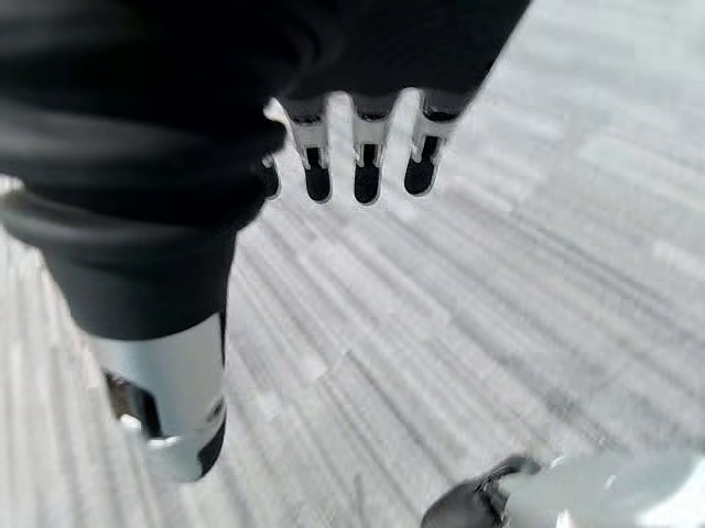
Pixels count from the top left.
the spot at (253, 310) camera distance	30 inches
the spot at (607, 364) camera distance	20 inches
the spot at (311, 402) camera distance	24 inches
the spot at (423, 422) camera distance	22 inches
